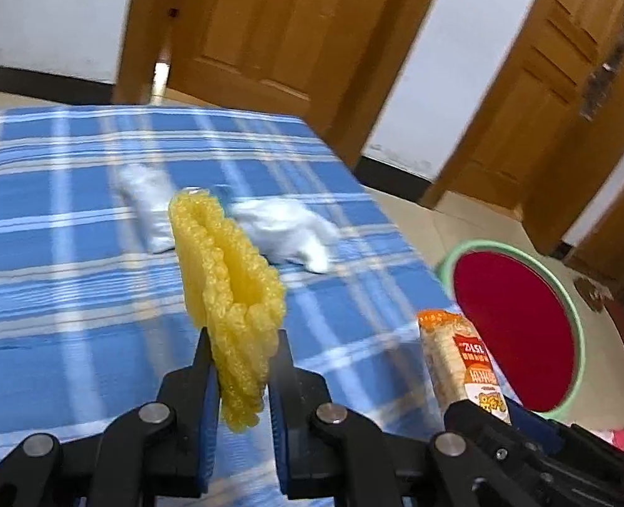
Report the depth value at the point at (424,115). 136.4 centimetres
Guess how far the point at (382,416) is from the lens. 22.1 centimetres
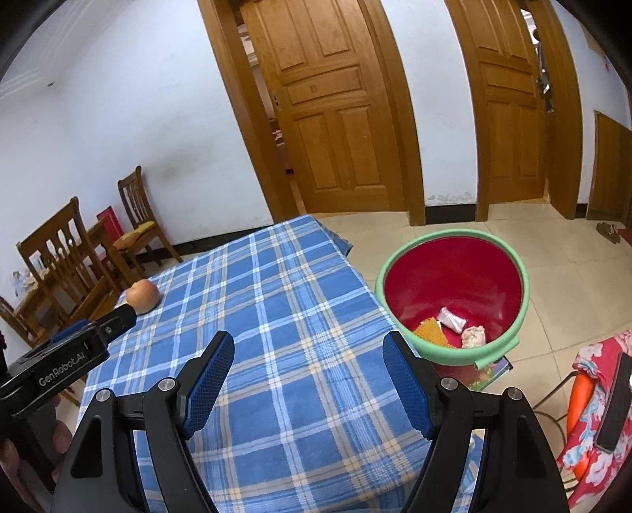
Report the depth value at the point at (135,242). 145.5 centimetres
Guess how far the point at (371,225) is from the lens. 154.2 centimetres
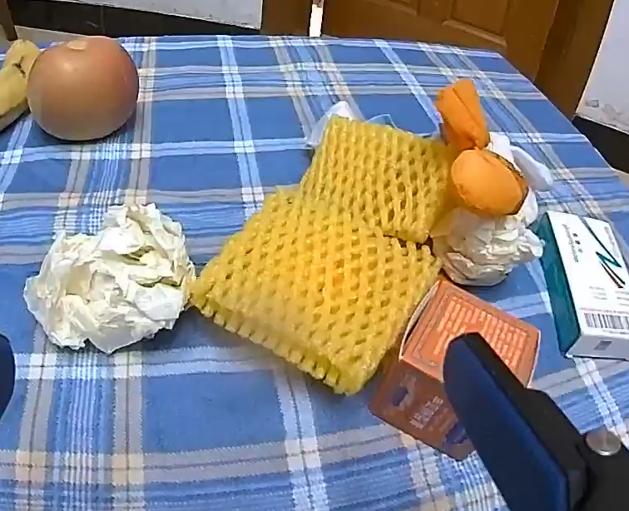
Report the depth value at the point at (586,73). 123.8 centimetres
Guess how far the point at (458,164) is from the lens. 20.5 centimetres
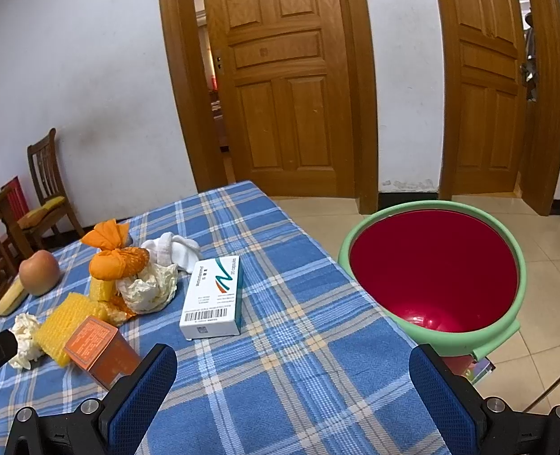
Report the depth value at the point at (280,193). 178.4 centimetres
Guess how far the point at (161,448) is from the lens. 12.8 centimetres
